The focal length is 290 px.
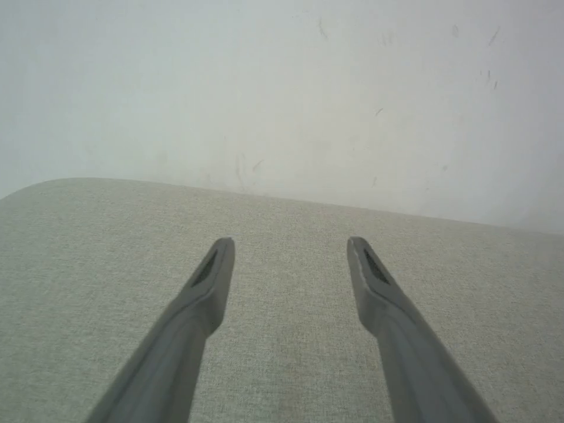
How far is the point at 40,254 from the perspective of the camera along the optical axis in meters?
0.288

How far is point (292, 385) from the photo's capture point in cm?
18.9

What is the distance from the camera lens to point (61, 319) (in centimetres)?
22.6

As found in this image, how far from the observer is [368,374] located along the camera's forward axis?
0.193 m

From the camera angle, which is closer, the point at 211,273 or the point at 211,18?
the point at 211,273

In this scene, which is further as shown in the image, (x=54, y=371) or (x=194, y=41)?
(x=194, y=41)

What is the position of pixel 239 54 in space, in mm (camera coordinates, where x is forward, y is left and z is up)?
(448, 67, 246)

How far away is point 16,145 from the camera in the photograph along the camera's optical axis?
557 mm

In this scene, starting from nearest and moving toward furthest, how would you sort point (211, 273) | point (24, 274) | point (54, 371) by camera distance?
1. point (211, 273)
2. point (54, 371)
3. point (24, 274)

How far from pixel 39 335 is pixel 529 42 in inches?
27.34

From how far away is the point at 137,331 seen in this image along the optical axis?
0.220 m

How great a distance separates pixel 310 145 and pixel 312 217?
0.678 ft

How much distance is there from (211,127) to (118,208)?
22.1 centimetres

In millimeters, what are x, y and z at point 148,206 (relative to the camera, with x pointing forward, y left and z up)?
(375, 169, 6)

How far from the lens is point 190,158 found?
55.3cm

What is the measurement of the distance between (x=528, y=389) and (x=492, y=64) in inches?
18.42

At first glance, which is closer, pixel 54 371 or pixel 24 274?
pixel 54 371

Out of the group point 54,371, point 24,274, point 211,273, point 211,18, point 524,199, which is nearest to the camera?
point 211,273

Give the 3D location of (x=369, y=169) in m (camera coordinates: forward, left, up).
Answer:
(0.542, -0.166, 0.080)

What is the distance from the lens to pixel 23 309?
0.760ft

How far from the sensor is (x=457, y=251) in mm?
317

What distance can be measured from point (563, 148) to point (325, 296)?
586 mm

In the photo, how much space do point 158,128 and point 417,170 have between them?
19.08 inches
